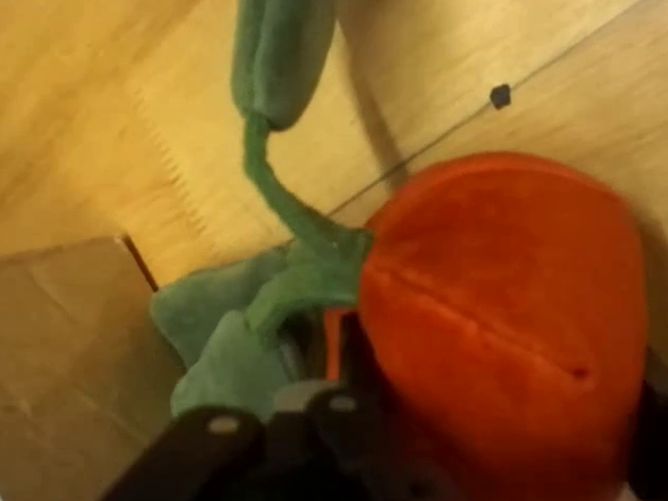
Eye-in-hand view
the orange-and-green plush toy near 504,327 range from camera: 5.3 inches.
closer one (the spot at pixel 469,435, the spot at pixel 53,164): The spot at pixel 469,435.
nearer to lens (the spot at pixel 42,257 / the spot at pixel 26,144): The spot at pixel 42,257.
